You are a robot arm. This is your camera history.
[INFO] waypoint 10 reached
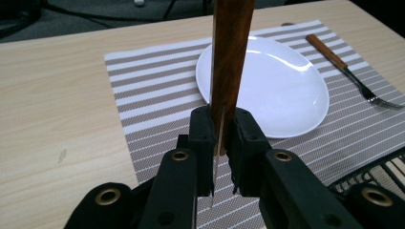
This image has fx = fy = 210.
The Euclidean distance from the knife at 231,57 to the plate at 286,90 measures 27.5 centimetres.
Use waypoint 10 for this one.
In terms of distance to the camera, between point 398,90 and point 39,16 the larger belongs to point 39,16.
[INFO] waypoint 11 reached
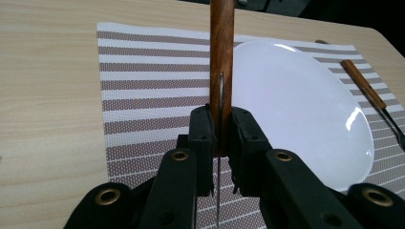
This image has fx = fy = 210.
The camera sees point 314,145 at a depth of 23.0 centimetres.
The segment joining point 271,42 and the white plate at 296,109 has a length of 10.0 centimetres.
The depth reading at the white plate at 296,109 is 25.2 centimetres.
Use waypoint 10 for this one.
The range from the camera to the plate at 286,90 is 31.9 centimetres.
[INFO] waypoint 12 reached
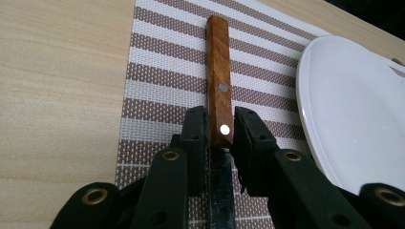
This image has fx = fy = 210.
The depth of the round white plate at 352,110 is 18.8 centimetres.
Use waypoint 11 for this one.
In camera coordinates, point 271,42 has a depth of 28.4 centimetres.
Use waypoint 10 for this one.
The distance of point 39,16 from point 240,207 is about 169.6 centimetres.
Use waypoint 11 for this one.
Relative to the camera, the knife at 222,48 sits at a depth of 9.4 centimetres.
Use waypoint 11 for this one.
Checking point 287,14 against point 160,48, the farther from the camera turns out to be point 287,14.
